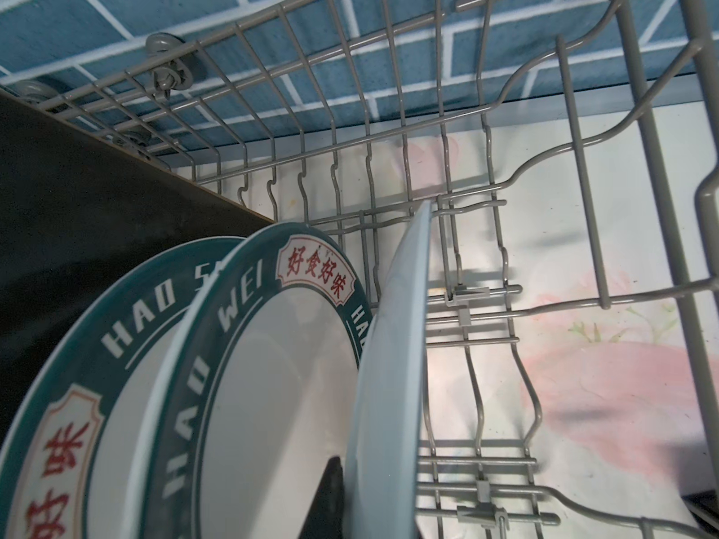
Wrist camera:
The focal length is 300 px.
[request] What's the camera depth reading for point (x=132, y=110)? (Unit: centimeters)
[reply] I'd say 25.6 cm.
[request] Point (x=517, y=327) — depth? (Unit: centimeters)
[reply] It's roughly 20.1 cm from the lens.
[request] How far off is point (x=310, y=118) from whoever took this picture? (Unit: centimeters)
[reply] I'd estimate 26.5 cm.
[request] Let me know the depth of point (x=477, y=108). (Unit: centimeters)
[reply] Close to 22.4 cm.
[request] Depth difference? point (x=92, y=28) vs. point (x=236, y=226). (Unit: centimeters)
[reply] It's 3.7 cm farther away.
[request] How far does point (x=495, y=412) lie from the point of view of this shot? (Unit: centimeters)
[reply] It's 19.5 cm away.
